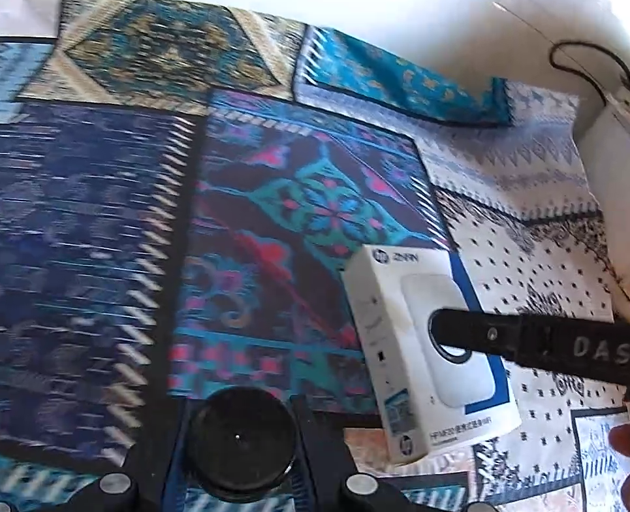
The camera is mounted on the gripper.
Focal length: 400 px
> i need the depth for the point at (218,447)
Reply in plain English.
The point at (218,447) lies at roughly 8.4 cm from the camera.
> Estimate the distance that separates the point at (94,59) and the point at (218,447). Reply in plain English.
The distance separating the point at (94,59) and the point at (218,447) is roughly 35.3 cm.
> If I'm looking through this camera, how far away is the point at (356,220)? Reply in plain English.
The distance from the camera to the point at (356,220) is 27.2 cm.
